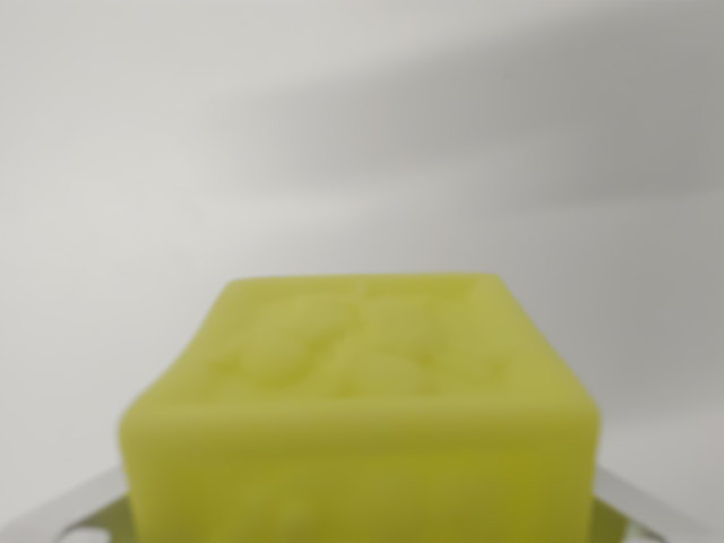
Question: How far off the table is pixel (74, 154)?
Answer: Approx. 0.0 inches.

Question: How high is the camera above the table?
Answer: Approx. 10.7 inches.

